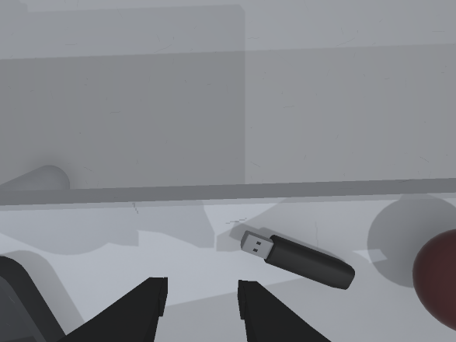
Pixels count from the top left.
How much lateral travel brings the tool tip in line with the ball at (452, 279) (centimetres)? right: 9.2 cm
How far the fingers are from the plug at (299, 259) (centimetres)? 4.5 cm
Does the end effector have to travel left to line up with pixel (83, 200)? yes
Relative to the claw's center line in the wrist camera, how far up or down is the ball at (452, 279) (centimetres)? up: 0.7 cm
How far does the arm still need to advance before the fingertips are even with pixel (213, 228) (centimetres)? 2.7 cm
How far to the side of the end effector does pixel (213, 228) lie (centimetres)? right: 0.4 cm
